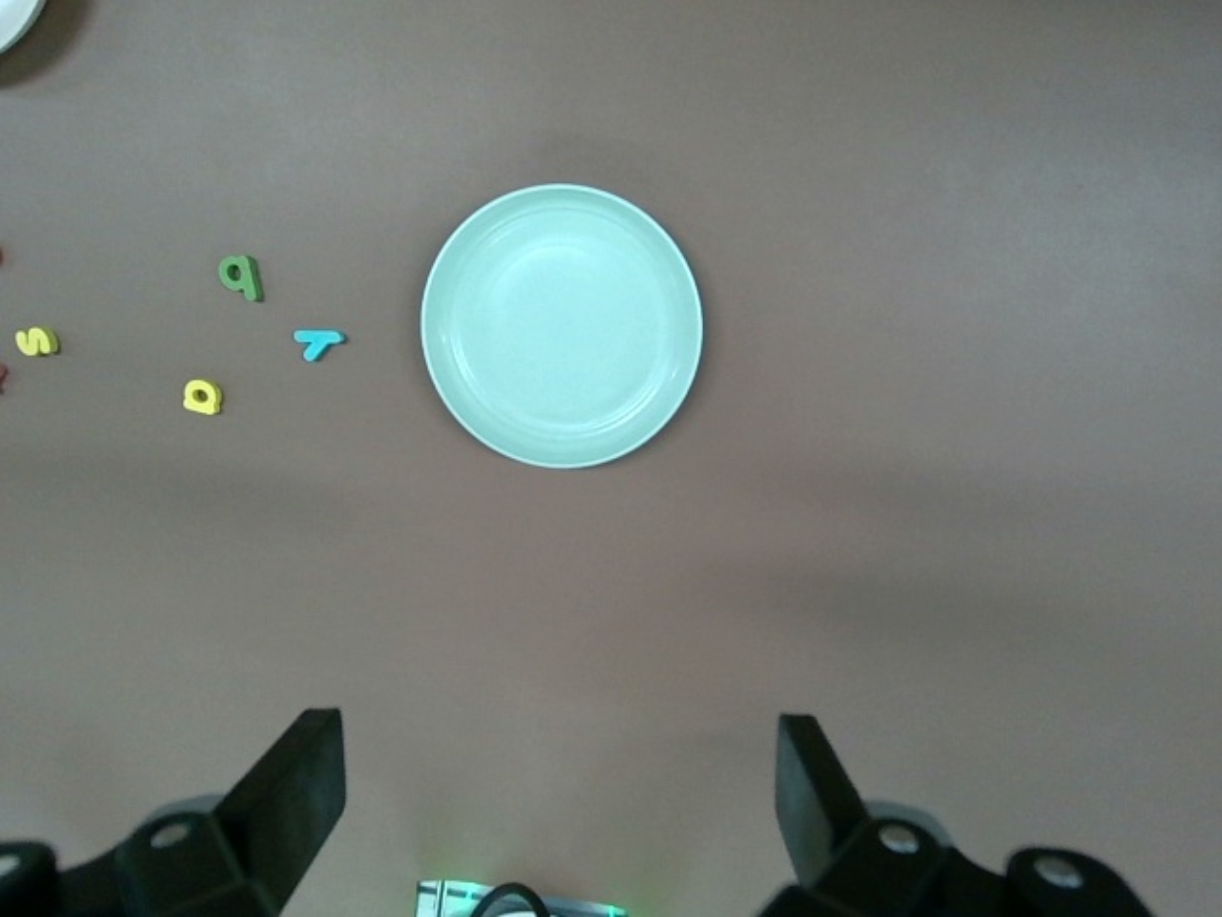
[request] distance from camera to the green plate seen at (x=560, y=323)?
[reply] It's roughly 541 millimetres from the lens.
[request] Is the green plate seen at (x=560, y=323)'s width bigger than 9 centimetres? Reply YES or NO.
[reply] YES
